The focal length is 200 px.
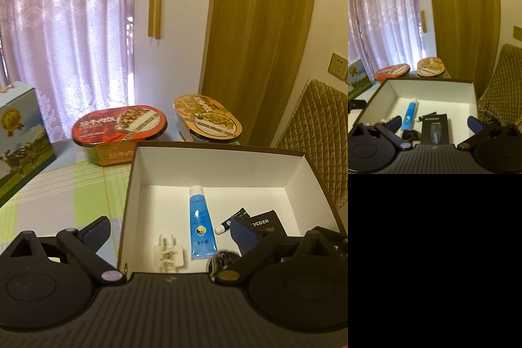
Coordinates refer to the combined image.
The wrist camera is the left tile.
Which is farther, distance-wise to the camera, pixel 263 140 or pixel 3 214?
pixel 263 140

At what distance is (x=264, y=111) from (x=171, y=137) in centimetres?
48.7

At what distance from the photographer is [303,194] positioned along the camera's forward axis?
1.111 feet

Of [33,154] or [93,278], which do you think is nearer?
[93,278]

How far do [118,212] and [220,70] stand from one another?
1.591ft

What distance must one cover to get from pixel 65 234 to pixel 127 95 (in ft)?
4.328

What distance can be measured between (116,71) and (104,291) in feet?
4.200

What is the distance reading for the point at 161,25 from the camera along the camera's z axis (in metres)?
0.636

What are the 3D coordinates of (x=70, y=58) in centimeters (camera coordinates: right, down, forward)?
(-60.3, -67.0, 90.5)

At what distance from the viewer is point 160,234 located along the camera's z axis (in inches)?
13.04

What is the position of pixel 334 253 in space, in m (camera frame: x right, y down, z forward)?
(0.072, 0.036, 0.063)

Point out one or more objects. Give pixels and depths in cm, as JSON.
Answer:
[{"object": "box", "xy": [228, 163], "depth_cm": 35.6}]

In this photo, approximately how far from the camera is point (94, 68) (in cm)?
101.4

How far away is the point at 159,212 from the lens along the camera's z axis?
1.186 ft

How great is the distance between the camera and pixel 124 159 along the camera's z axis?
1.386 ft

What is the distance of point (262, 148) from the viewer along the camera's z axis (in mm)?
332

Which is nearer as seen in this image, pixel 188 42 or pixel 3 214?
pixel 3 214

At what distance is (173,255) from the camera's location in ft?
0.923
